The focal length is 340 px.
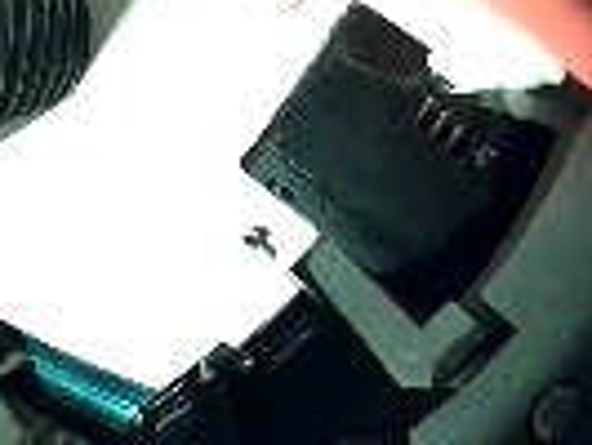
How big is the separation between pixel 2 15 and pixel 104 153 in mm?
78

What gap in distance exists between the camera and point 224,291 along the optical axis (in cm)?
15.5

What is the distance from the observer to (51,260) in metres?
0.165

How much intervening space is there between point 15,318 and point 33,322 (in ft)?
0.081

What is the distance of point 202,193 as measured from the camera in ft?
0.425

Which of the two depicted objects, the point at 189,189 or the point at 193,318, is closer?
the point at 189,189

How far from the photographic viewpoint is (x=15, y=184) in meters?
0.138

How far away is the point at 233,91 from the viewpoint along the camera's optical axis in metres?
0.107

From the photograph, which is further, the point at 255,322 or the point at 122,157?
the point at 255,322

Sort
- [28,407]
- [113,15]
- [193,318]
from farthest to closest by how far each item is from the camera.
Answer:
[28,407] → [193,318] → [113,15]

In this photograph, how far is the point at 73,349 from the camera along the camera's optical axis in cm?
20.9

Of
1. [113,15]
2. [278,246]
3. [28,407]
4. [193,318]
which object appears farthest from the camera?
[28,407]

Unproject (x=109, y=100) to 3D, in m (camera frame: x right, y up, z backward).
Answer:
(-0.070, 0.046, -0.110)

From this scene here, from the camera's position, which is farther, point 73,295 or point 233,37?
point 73,295

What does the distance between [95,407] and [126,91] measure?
41.4cm

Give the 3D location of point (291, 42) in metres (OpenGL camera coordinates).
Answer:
(0.002, 0.054, -0.098)

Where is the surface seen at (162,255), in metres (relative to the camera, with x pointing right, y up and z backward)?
(-0.058, -0.017, -0.149)

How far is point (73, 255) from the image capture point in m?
0.159

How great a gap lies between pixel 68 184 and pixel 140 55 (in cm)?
7.7

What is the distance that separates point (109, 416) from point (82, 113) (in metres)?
0.400

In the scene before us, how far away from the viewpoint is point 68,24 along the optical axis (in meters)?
0.079

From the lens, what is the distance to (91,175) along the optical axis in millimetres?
130

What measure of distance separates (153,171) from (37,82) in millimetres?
60
